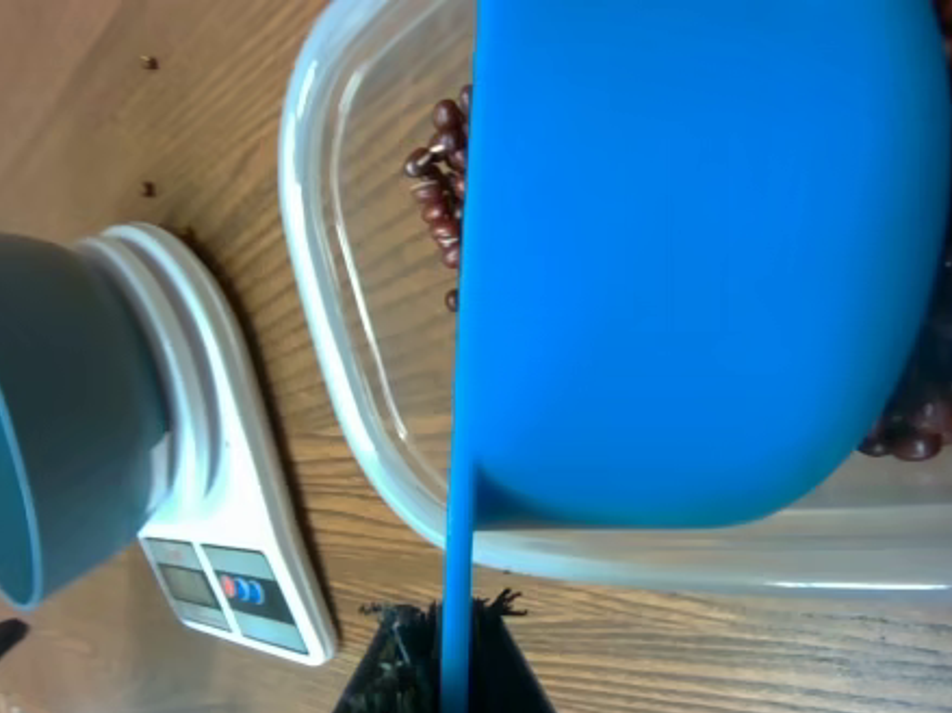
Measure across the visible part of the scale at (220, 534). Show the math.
Real size ≈ 21.6 cm
Edges: (125, 225), (257, 650)
Size in the image = sqrt((257 - 125)^2 + (650 - 225)^2) = 445 px
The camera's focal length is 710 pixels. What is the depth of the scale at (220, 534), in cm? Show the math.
Depth = focal length * real size / size in the image = 710 * 21.6 / 445 = 34.5 cm
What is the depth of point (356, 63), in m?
0.135
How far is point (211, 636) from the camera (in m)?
0.430
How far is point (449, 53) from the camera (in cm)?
20.4
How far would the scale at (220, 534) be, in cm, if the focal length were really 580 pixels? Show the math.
Depth = focal length * real size / size in the image = 580 * 21.6 / 445 = 28.2 cm
